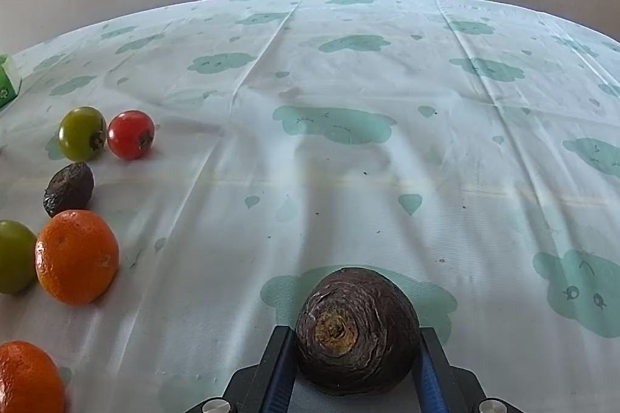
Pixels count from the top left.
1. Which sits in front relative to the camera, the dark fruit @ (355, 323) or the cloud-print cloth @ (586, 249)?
It's the dark fruit.
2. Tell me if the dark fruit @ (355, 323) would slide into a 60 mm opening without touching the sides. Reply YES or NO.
YES
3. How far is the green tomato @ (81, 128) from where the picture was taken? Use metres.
Roughly 0.184 m from the viewpoint.
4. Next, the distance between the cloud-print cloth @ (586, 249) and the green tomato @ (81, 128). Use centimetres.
Best guess: 29.5 cm.
